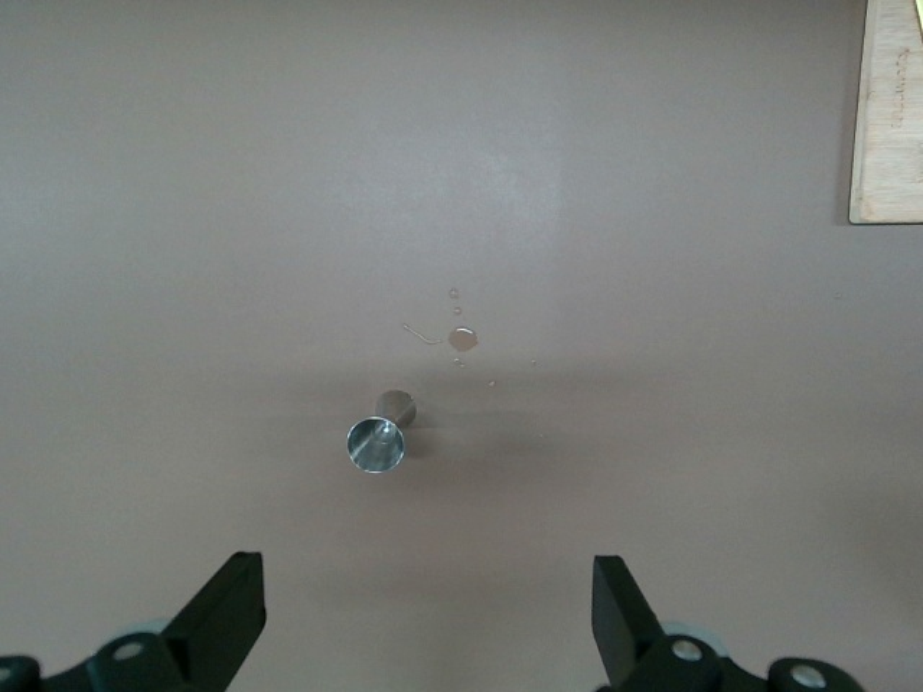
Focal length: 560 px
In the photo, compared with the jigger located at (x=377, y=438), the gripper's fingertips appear lower.
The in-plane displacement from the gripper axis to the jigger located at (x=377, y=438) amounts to 6.6 cm left and 3.8 cm down.
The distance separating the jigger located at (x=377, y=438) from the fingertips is 31.3 cm.
